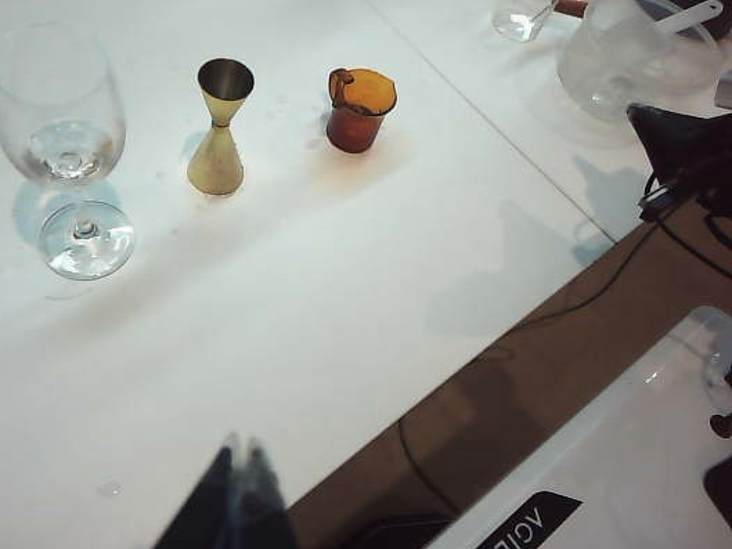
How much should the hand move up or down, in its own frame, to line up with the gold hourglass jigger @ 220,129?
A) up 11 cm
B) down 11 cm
B)
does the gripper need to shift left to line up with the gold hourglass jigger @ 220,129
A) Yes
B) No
A)
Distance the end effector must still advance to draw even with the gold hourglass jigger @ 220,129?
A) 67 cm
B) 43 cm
B)
